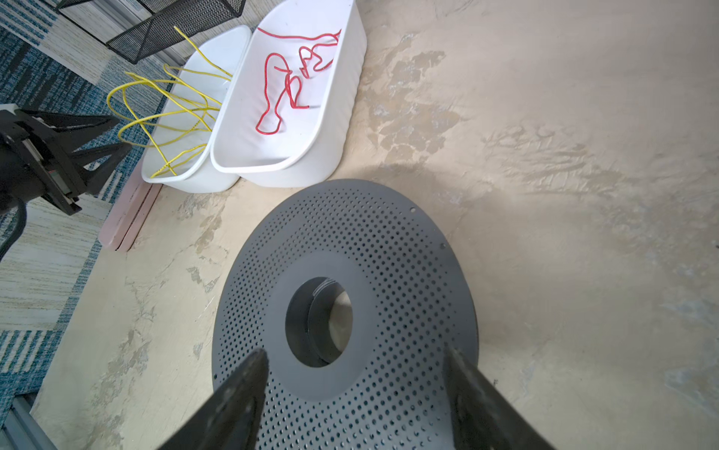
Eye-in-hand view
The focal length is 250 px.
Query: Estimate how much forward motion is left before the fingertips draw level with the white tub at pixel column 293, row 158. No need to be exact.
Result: 17cm
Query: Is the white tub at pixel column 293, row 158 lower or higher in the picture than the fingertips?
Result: higher
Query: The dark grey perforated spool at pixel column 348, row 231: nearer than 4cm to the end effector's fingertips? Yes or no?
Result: no
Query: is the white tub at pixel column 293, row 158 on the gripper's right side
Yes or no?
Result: no
